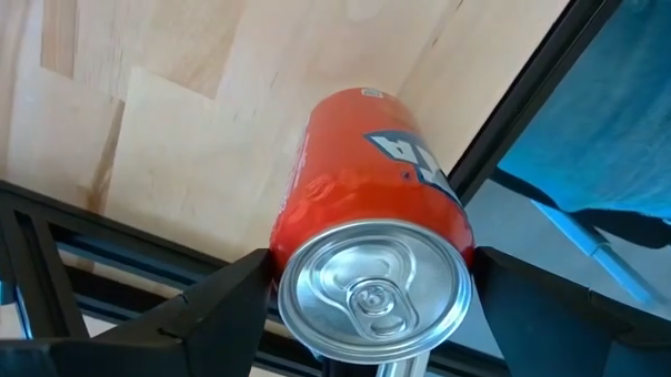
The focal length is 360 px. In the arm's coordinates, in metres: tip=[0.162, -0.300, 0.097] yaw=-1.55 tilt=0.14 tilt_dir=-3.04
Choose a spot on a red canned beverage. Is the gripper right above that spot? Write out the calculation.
Red canned beverage: pixel (368, 211)
Spot straight below the gripper: (376, 266)
Offset right in the picture ≈ -0.004 m
Offset up in the picture ≈ 0.023 m
Picture right, in the arm's axes = (cos(yaw), sin(yaw)) = (cos(-1.55), sin(-1.55)) = (0.021, -1.000)
Picture up, in the arm's axes = (-sin(yaw), cos(yaw)) = (1.000, 0.021)
Move = offset right × picture right + offset up × picture up = -0.004 × (0.021, -1.000) + 0.023 × (1.000, 0.021) = (0.023, 0.004) m
New position = tip + move = (0.162, -0.300) + (0.023, 0.004) = (0.185, -0.296) m
Length of the move = √(0.023² + 0.004²) = 0.023 m
Lined up (within 0.02 m)? 0.023 ≥ 0.02, so no
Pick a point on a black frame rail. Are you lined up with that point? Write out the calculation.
Black frame rail: pixel (508, 111)
Spot straight below the gripper: (376, 266)
Offset right in the picture ≈ 0.082 m
Offset up in the picture ≈ 0.019 m
Picture right, in the arm's axes = (cos(yaw), sin(yaw)) = (cos(-1.55), sin(-1.55)) = (0.021, -1.000)
Picture up, in the arm's axes = (-sin(yaw), cos(yaw)) = (1.000, 0.021)
Move = offset right × picture right + offset up × picture up = 0.082 × (0.021, -1.000) + 0.019 × (1.000, 0.021) = (0.021, -0.082) m
New position = tip + move = (0.162, -0.300) + (0.021, -0.082) = (0.183, -0.382) m
Length of the move = √(0.021² + (-0.082)²) = 0.085 m
Lined up (within 0.02 m)? 0.085 ≥ 0.02, so no
